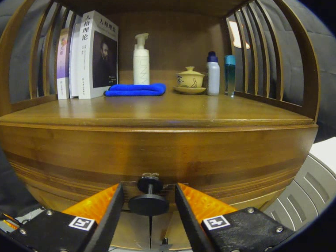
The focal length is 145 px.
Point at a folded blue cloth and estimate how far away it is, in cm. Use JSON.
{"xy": [135, 89], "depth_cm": 32.4}
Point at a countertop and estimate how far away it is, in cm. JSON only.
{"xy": [153, 111], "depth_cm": 15.9}
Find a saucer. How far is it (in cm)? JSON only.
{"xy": [190, 91], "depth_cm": 34.3}
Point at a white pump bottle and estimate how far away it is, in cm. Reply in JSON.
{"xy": [141, 61], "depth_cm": 34.5}
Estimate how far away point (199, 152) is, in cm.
12.4
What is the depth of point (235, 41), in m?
0.343
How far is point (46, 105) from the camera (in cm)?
24.8
